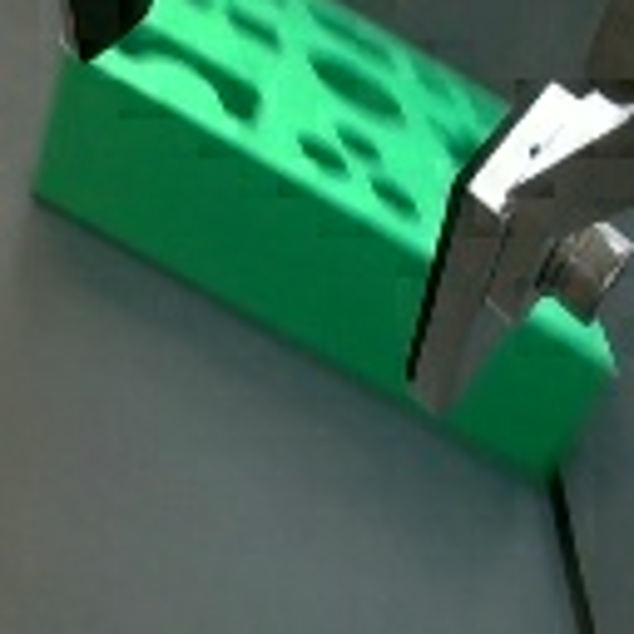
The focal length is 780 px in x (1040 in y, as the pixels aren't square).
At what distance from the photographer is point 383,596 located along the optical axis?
0.245 meters

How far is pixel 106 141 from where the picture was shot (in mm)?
288

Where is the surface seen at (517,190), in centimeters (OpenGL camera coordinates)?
(2.8, 1.3, -11.2)

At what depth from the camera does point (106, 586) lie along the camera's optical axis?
19.8 cm

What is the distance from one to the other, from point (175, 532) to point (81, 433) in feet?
0.123

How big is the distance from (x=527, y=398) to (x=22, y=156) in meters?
0.220

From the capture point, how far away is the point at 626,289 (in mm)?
397

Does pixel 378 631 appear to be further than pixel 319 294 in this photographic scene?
No

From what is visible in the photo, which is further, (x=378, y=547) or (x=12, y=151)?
(x=12, y=151)

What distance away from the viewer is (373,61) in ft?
1.455

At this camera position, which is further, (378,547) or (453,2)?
(453,2)

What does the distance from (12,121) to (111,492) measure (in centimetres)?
16.8

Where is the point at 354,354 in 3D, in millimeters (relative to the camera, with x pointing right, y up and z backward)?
(14, -11, -315)

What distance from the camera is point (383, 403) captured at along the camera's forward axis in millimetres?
318

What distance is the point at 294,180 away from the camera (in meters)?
0.291

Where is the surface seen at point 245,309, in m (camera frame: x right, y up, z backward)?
(-0.029, 0.002, -0.311)

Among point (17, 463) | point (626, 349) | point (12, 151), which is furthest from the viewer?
point (626, 349)

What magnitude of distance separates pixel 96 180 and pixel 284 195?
74 mm

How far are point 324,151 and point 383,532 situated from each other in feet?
0.409

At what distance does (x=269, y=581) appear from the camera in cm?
22.6

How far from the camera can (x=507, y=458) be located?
32.9 centimetres

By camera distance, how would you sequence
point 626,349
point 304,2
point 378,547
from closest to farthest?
point 378,547 < point 626,349 < point 304,2

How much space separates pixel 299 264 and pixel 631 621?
0.147 metres
